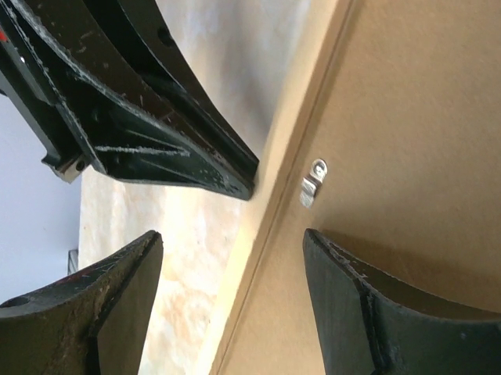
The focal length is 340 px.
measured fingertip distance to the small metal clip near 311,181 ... 1.7 inches
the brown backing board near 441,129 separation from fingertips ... 3.5 inches
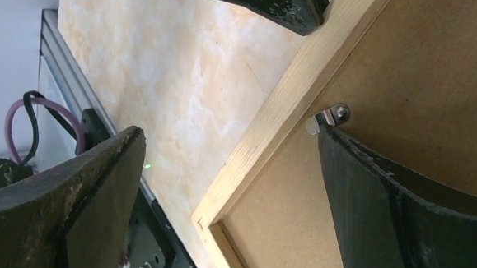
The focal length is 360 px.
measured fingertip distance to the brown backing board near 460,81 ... 3.3 inches
